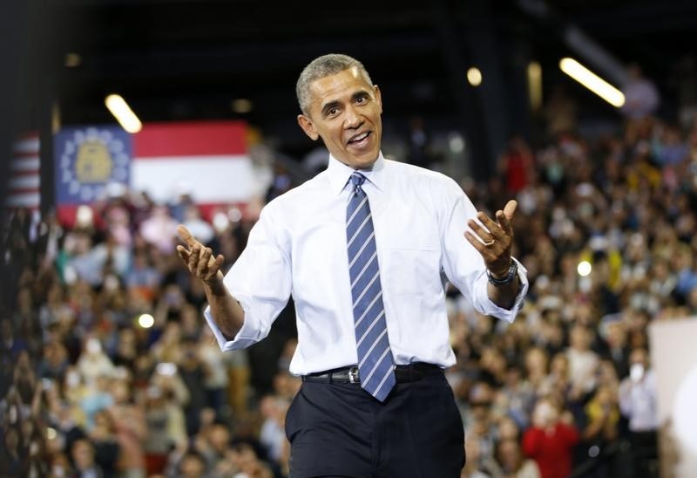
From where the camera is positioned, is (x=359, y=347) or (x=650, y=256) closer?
(x=359, y=347)

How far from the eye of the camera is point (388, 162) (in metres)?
4.71

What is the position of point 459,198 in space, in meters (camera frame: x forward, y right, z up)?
(4.61, 0.37, 0.14)

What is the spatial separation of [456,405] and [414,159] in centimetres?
1385

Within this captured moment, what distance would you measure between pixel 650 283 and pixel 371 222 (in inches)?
413

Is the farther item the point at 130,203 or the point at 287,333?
the point at 130,203

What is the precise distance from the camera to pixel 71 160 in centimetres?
2039

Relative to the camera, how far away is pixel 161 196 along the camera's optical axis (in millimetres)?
22672

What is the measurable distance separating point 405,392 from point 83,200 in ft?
53.9

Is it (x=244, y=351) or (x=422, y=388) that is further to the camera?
(x=244, y=351)

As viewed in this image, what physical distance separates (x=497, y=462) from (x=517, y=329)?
7.74ft

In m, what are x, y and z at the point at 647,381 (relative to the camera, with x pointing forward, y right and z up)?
(11.95, 2.60, -1.24)

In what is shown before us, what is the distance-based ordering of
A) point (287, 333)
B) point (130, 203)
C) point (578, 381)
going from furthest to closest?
point (130, 203) > point (287, 333) > point (578, 381)

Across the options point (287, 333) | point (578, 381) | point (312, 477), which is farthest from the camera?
point (287, 333)

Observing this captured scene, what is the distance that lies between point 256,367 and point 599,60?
40.2 ft

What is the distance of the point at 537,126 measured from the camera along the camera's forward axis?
25719 millimetres

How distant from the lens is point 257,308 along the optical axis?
4.52 m

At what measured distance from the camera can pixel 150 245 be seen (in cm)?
1750

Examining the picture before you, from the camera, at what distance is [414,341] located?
439cm

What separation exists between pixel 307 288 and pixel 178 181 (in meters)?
18.7

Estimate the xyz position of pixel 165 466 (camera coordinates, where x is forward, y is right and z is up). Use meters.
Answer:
(13.20, -1.75, -2.18)

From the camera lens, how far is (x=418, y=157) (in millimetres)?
18328

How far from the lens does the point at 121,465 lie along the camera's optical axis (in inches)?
494
